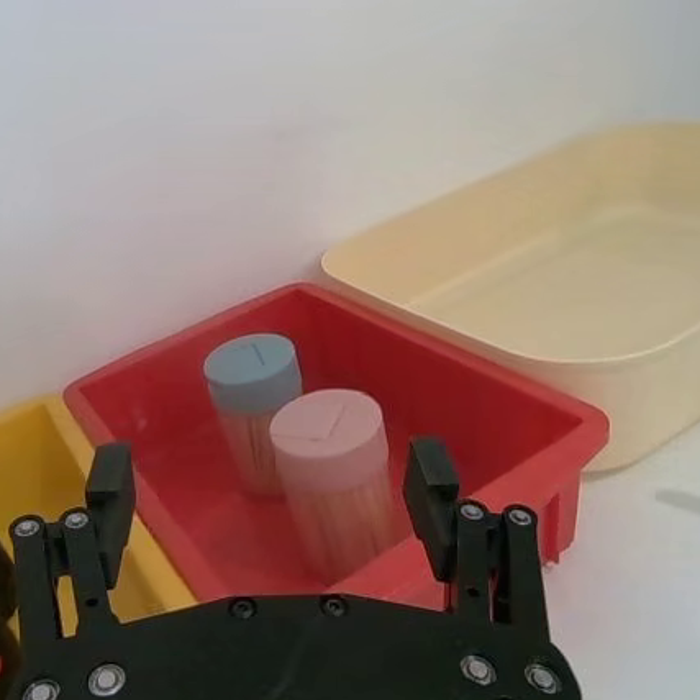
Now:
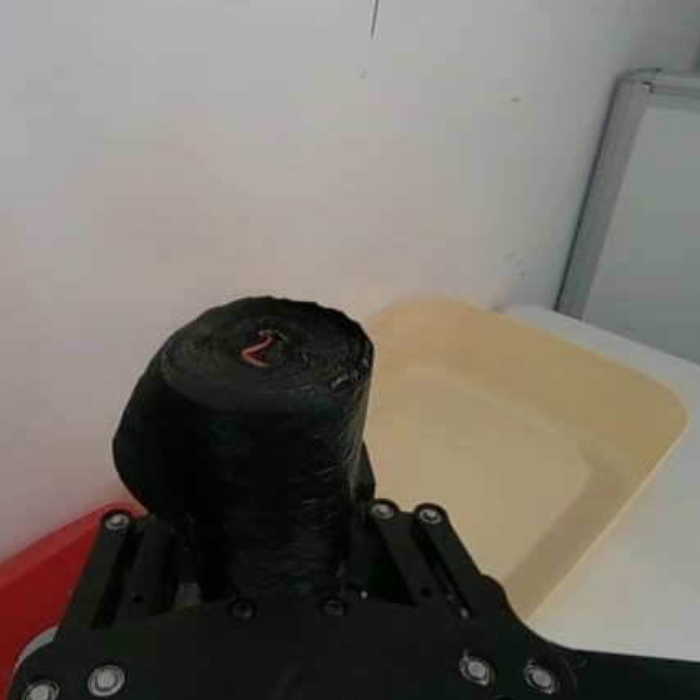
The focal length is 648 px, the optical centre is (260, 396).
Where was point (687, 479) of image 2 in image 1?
out of view
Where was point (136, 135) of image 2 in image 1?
out of view
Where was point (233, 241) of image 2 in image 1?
[392, 47]
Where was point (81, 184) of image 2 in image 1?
out of view
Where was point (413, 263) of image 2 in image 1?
[596, 95]
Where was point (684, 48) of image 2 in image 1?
out of view
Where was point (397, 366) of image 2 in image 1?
[585, 209]
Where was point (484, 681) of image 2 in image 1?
on the gripper
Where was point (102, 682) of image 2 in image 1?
on the gripper
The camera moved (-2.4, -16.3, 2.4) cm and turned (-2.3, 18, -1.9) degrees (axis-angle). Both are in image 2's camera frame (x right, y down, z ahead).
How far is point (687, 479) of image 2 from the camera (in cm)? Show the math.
Match in image 1: out of view, so can't triangulate
Depth by eye ~ 57.9 cm
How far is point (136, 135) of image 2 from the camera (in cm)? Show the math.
Match in image 1: out of view, so can't triangulate
Depth by eye ~ 34.8 cm
